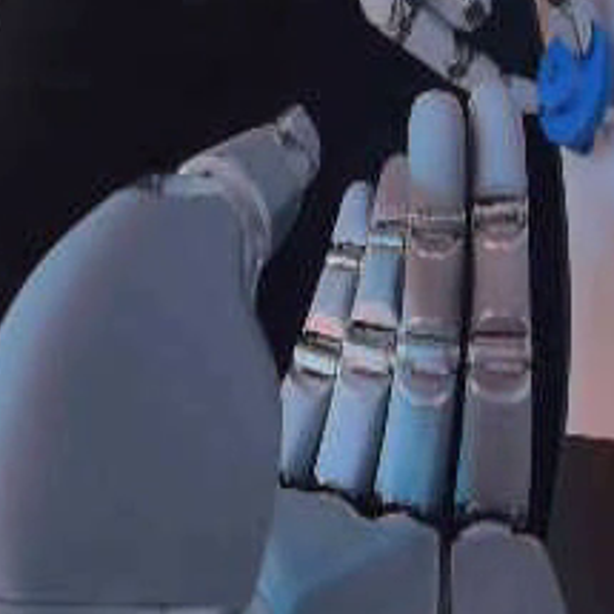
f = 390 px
The depth at the spot at (235, 104) is 64 centimetres.
Measured from the camera, the spot at (81, 192) is 67 centimetres away.
The spot at (81, 192) and the spot at (4, 295) are 27 centimetres apart.
The spot at (215, 49) has a depth from the camera of 67 centimetres.
The spot at (138, 84) is at a depth of 69 centimetres.
The distance between the lens and the spot at (4, 295) is 67 centimetres.
